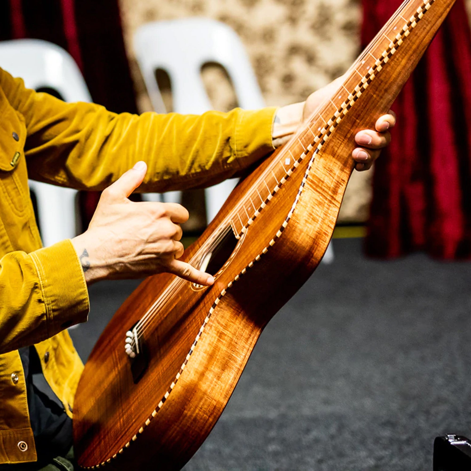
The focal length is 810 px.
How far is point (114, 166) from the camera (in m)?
1.429
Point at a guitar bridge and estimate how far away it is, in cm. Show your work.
Pixel: (135, 353)
Edge pixels: (132, 328), (138, 380)
Size in pixels = √((138 − 132)² + (380 − 328)²) = 52 px
Actual size ≈ 8.4 cm
Distance = focal length × actual size ÷ size in pixels = 810 × 8.4 ÷ 52 = 130.8 cm
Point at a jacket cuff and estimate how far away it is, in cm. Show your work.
Pixel: (62, 286)
Edge pixels: (55, 244), (68, 327)
Size in pixels = √((68 − 55)² + (327 − 244)²) = 84 px
Actual size ≈ 11.6 cm
Distance = focal length × actual size ÷ size in pixels = 810 × 11.6 ÷ 84 = 111.9 cm
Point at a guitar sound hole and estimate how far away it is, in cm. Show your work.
Pixel: (219, 253)
Edge pixels: (206, 272), (233, 232)
Size in pixels = √((233 − 206)² + (272 − 232)²) = 48 px
Actual size ≈ 7.8 cm
Distance = focal length × actual size ÷ size in pixels = 810 × 7.8 ÷ 48 = 131.6 cm
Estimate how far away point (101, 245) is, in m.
1.130
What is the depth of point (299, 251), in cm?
113.6
